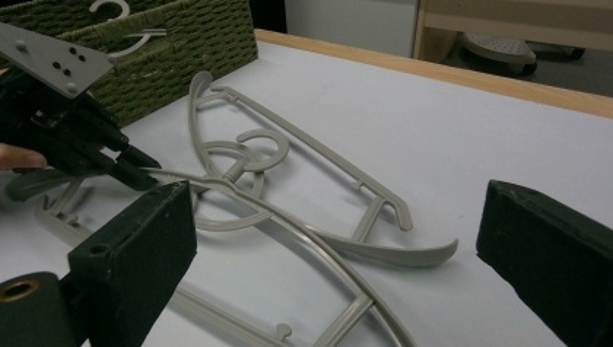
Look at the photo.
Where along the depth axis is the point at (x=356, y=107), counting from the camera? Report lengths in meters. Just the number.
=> 0.407
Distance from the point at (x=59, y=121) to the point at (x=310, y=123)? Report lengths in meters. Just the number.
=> 0.246
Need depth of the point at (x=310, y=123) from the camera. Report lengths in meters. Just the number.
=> 0.388
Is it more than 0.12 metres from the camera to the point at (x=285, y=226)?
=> yep
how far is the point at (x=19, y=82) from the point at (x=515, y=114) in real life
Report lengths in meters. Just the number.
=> 0.472
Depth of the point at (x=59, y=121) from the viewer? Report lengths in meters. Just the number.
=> 0.265
